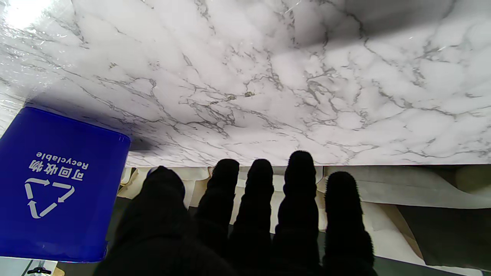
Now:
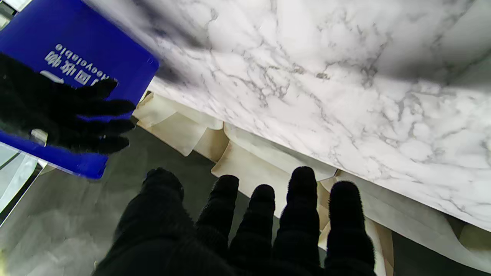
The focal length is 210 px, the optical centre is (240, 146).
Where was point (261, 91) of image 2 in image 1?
[216, 125]
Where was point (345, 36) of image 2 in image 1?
[242, 61]
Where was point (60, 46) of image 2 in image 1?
[39, 154]
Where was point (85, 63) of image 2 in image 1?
[64, 159]
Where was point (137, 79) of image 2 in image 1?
[113, 158]
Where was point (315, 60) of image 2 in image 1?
[237, 85]
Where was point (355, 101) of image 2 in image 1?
[282, 102]
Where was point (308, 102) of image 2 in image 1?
[254, 118]
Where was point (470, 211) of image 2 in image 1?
[429, 153]
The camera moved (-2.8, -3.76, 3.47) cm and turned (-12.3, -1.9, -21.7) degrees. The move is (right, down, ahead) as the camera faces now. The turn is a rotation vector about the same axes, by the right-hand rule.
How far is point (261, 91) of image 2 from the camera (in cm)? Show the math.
Match in image 1: (216, 125)
Lens distortion: small
Without the rotation = (216, 125) rotated by (12.3, 1.9, 21.7) degrees = (241, 72)
Parallax in x = 241 - 261 = -20 px
Pixels from centre = 241 - 240 = 1 px
Depth = (focal length × move right - pixels from centre × move ahead) / parallax = (210 × (-2.8) - 1 × 3.47) / (-20) = (-588 - 3.47) / (-20) = -591.47 / (-20) = 29.6 cm
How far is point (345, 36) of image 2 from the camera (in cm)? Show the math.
Match in image 1: (242, 61)
Lens distortion: small
Without the rotation = (242, 61) rotated by (12.3, 1.9, 21.7) degrees = (294, 13)
Parallax in x = 294 - 345 = -51 px
Pixels from centre = 294 - 240 = 54 px
Depth = (focal length × move right - pixels from centre × move ahead) / parallax = (210 × (-2.8) - 54 × 3.47) / (-51) = (-588 - 187.38) / (-51) = -775.38 / (-51) = 15.2 cm
